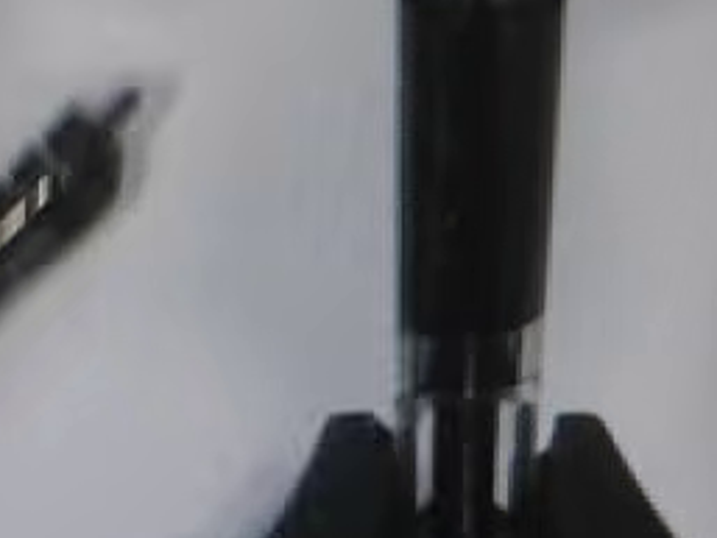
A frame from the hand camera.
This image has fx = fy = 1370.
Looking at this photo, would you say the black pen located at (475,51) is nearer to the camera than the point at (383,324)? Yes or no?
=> Yes.
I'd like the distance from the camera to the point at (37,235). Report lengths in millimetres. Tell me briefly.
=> The point at (37,235) lies at roughly 231 millimetres from the camera.
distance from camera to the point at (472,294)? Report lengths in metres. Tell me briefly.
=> The range from the camera to the point at (472,294) is 0.10 metres.
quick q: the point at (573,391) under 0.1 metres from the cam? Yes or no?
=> No.
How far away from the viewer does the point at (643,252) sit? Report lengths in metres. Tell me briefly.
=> The camera sees the point at (643,252) at a depth of 0.22 metres.
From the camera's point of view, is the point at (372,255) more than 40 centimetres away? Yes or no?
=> No.
